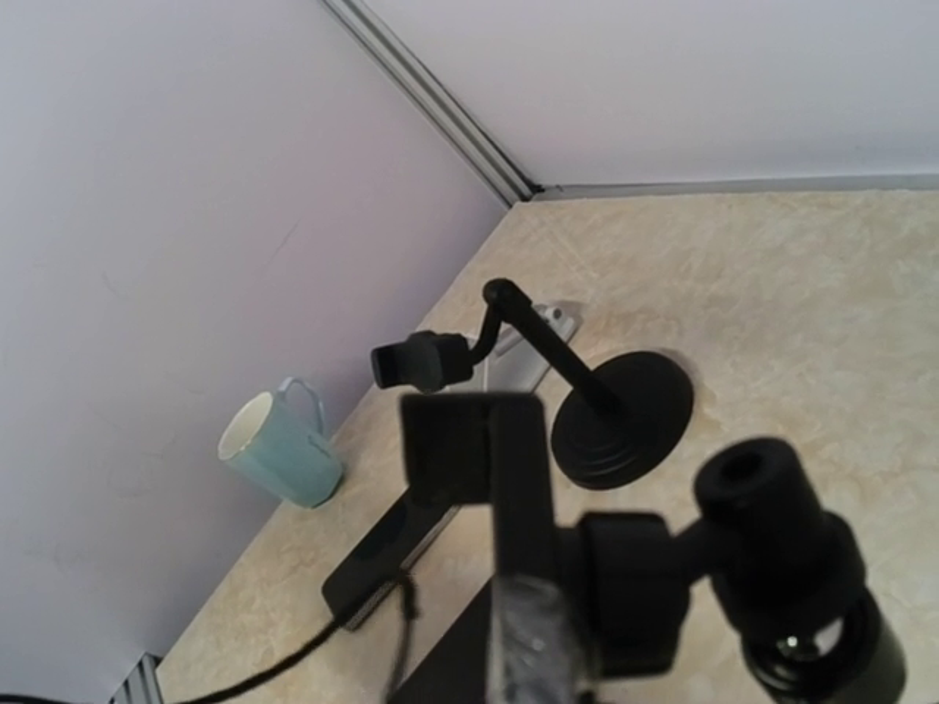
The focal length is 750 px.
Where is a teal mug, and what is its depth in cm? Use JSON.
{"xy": [280, 448], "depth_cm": 70.7}
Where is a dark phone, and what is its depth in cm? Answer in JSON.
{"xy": [389, 558], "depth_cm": 60.4}
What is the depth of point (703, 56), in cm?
56.0
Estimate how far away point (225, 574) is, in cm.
84.9
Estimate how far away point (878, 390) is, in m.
0.401
